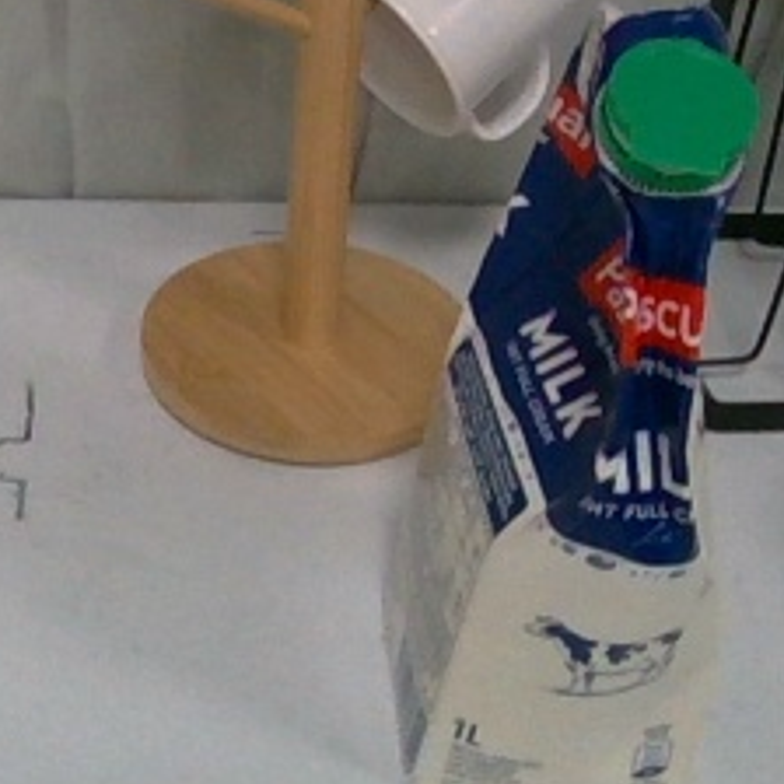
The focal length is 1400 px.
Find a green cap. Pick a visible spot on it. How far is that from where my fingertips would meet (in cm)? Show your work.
Where the fingertips would meet: at (321, 493), depth ≈ 10.2 cm
Green cap: at (677, 117), depth ≈ 28.2 cm
Forward = object depth − fingertip depth = 28.2 − 10.2 = 18.0 cm
Right of the fingertips ≈ 8.8 cm
Down from the fingertips ≈ -3.8 cm
Distance = √(forward² + right² + down²) = √(18.0² + 8.8² + (-3.8)²) = 20.4 cm
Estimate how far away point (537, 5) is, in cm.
48.1
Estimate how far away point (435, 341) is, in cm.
52.9
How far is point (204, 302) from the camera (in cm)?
54.9
